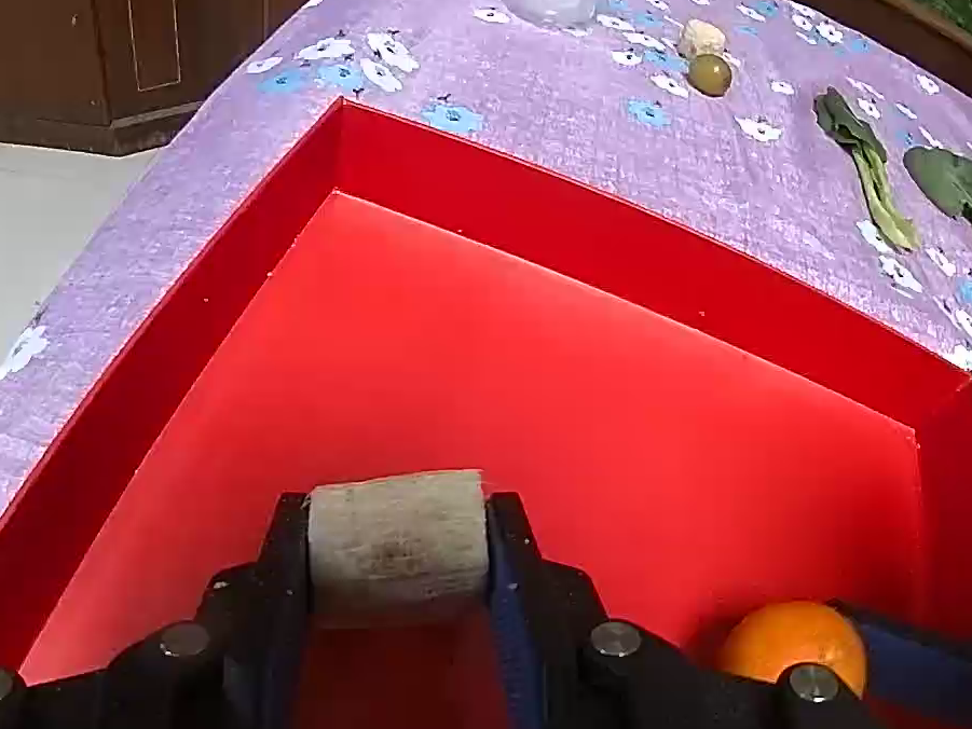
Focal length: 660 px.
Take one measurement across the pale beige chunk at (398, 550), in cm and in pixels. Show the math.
Physical span ≈ 2.6 cm
Edges: (393, 476), (403, 623)
Apparent span = √((403 - 393)² + (623 - 476)²) = 147 px
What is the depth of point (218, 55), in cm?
135.4
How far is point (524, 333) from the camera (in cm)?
18.6
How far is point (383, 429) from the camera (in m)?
0.16
